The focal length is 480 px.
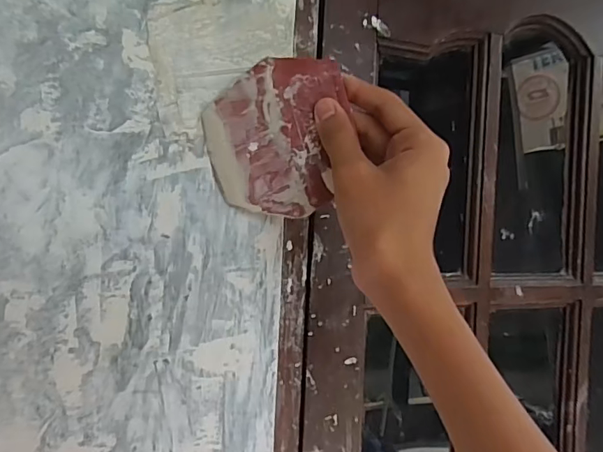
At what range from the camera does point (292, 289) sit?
1.258ft

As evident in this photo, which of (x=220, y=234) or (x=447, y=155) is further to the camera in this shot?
(x=220, y=234)

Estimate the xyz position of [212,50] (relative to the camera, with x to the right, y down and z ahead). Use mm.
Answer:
(-60, -117, 317)

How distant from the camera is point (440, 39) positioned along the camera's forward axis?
0.431 meters

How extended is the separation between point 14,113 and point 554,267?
19.80 inches

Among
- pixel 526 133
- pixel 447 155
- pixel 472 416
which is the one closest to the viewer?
pixel 472 416

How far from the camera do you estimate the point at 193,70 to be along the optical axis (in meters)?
0.313

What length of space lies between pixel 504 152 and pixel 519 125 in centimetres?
3.4

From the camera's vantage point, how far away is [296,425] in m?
0.391

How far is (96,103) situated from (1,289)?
0.124 m

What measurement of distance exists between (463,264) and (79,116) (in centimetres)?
35.1

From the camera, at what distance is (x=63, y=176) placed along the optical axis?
0.931 ft

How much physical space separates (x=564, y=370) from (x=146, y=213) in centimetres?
45.6

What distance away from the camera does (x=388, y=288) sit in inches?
10.45

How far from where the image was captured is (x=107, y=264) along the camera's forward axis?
0.976ft

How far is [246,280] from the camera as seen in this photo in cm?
33.6

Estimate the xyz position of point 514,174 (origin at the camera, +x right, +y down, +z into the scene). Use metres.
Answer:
(0.205, -0.050, 0.483)

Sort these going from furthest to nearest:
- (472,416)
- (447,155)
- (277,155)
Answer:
1. (277,155)
2. (447,155)
3. (472,416)

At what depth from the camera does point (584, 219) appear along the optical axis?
0.513 m

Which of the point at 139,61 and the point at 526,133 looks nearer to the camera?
the point at 139,61

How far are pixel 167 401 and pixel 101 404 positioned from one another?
4.1 cm

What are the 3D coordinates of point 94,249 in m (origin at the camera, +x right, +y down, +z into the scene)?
(-0.128, 0.014, 0.293)
